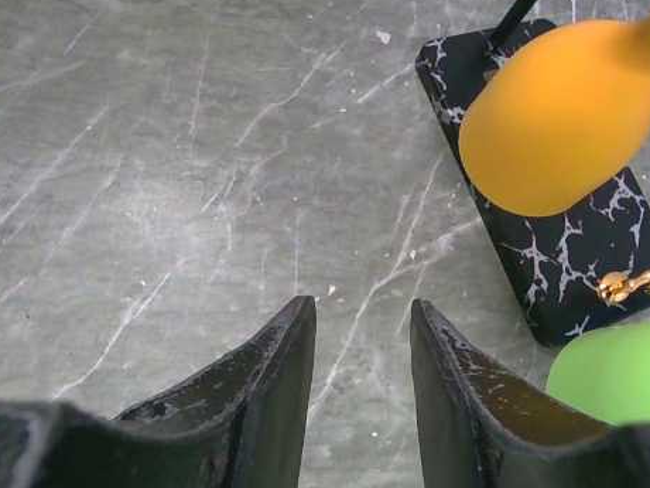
- What distance is there between the surface at 498,102 and the surface at 427,119? Report lengths in cm. Roughly is fine.
- approximately 19 cm
- Figure out whether the surface at 255,75 or the surface at 498,102 is nearer the camera.
- the surface at 498,102
- Between the surface at 218,481 and the surface at 64,273, which is at greater depth?
- the surface at 64,273
- Does the camera see the surface at 427,119 from a shorter distance than the surface at 314,417? Yes or no?
- no
- Need depth of the surface at 243,204 from the camera. Report lengths in cm. Roughly is fine.
- approximately 40 cm
- Q: distance between the surface at 218,481 and the surface at 314,417? Report lengths in cm. Roughly is fine.
- approximately 31 cm
- How far is it from the surface at 243,204 over to the surface at 255,75? Report lengths in cm. Roughly is fine.
- approximately 11 cm
